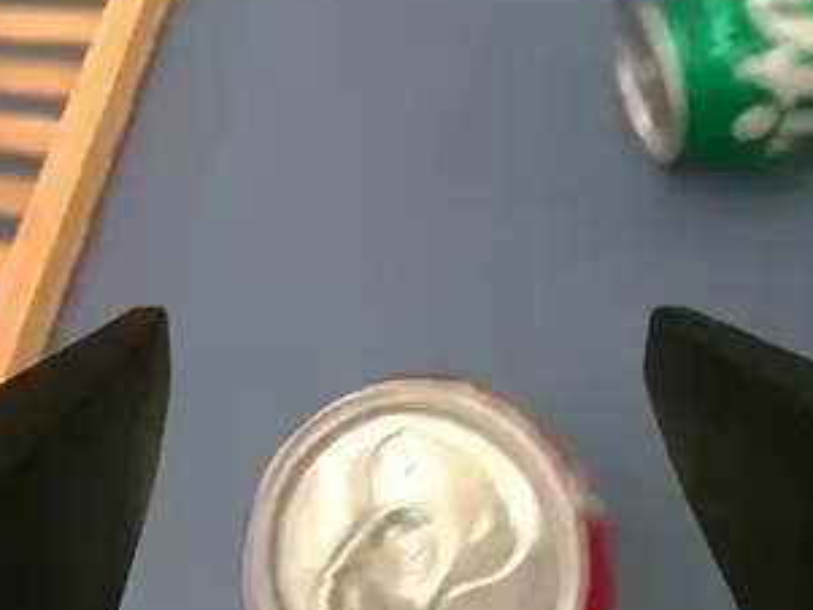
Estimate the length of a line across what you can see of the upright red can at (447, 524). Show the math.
Real size ≈ 5.9 cm
Edges: (249, 524), (606, 524)
Size in the image = 606 − 249 = 357 px
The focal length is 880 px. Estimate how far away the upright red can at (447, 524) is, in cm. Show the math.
Distance = focal length × real size / size in the image = 880 × 5.9 / 357 = 14.5 cm
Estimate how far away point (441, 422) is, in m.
0.152
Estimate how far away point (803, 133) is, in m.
0.247
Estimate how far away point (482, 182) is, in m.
0.306
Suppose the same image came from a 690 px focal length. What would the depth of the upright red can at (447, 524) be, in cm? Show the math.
Distance = focal length × real size / size in the image = 690 × 5.9 / 357 = 11.4 cm
